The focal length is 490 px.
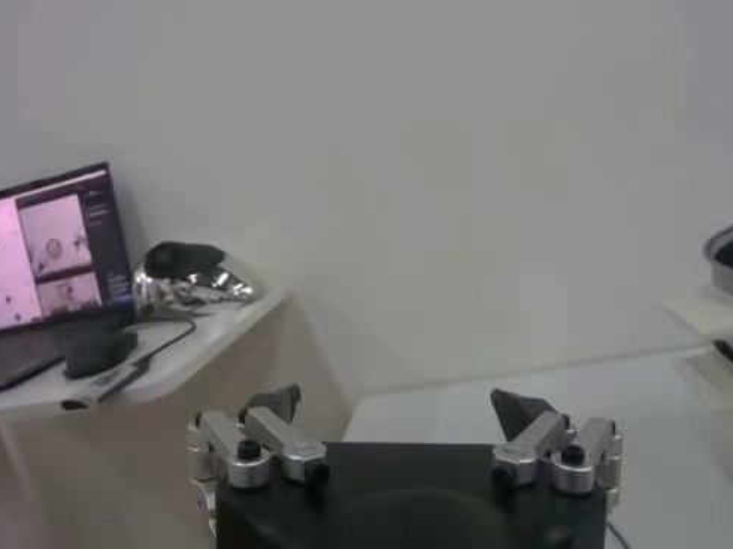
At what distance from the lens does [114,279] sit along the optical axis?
2.815 ft

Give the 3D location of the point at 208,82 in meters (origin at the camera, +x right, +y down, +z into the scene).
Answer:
(-0.249, -0.302, 0.785)

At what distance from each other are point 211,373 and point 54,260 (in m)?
0.345

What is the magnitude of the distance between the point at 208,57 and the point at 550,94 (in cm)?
51.8

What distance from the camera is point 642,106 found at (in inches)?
25.47

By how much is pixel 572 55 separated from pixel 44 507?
131.3 centimetres

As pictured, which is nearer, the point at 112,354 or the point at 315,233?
the point at 112,354

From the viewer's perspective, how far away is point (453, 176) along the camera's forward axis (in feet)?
2.367

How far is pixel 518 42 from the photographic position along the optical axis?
66.6cm

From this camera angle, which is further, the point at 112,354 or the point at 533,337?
the point at 533,337

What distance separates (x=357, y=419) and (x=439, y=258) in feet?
0.906

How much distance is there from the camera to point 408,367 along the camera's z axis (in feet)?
2.610

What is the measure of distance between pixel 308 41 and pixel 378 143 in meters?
0.183

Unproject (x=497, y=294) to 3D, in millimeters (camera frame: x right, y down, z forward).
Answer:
(198, 31, 738)

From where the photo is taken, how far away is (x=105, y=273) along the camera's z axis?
33.91 inches

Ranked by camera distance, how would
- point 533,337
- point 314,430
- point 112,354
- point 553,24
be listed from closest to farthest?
point 112,354, point 553,24, point 533,337, point 314,430

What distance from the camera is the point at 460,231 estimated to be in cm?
73.4

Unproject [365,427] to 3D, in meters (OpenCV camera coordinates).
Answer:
(-0.002, 0.224, 0.718)

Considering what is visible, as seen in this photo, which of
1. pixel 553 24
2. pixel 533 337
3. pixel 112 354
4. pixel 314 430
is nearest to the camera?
pixel 112 354

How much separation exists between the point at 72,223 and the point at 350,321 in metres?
0.521

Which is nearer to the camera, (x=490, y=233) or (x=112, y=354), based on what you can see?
(x=112, y=354)

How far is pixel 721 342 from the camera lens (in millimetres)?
384

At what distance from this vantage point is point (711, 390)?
364mm
